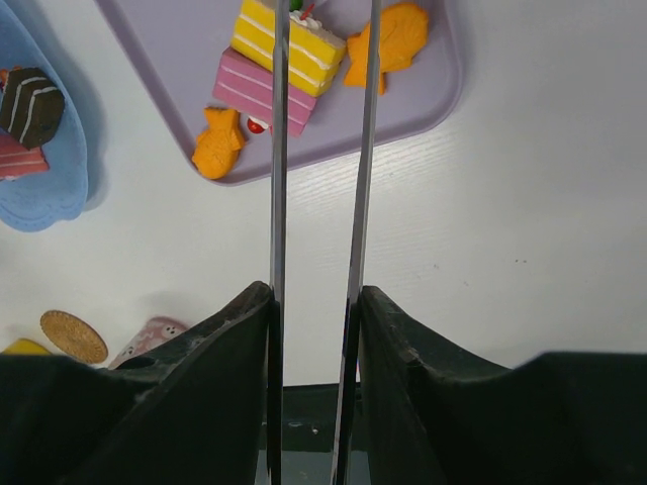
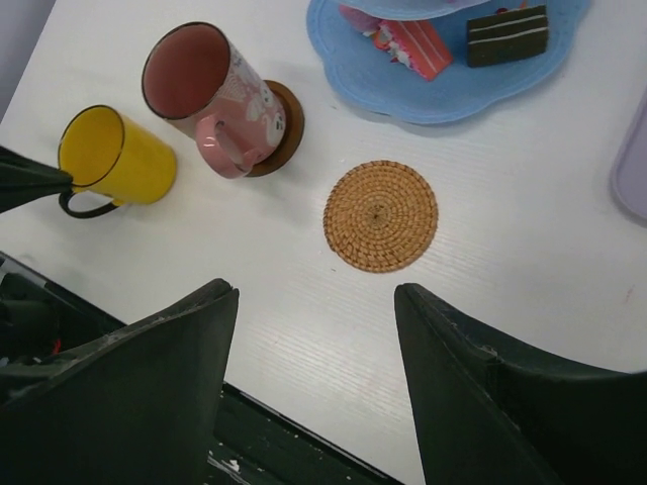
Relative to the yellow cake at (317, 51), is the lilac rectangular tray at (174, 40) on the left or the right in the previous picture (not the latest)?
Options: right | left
left
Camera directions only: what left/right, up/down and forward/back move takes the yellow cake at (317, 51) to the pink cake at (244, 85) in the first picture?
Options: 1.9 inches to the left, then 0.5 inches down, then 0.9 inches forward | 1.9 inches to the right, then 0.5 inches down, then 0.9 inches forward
1.9 inches to the left, then 0.5 inches down, then 0.9 inches forward
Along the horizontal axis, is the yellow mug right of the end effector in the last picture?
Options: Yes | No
No
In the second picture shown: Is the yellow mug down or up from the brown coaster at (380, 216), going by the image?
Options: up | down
up
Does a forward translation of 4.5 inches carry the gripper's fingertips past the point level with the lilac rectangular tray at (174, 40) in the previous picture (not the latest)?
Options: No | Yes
No
